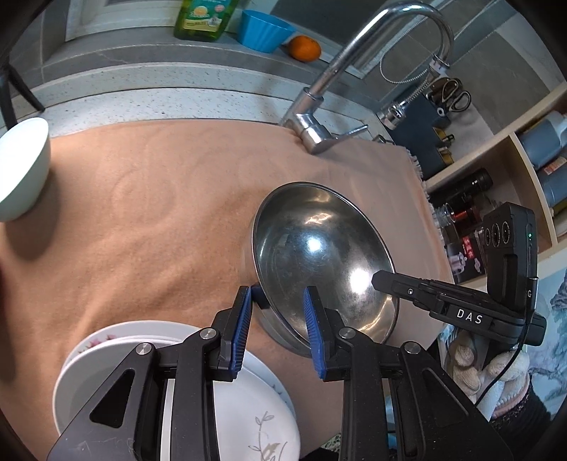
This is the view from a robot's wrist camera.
* **point (x=211, y=71) depth:** 0.279 metres
* **point (x=194, y=266) distance from viewpoint:** 0.173 metres
* **camera depth of point (x=198, y=396):** 0.046 metres
* **farther item, point (x=170, y=179) vs point (x=371, y=172):** Point (x=371, y=172)
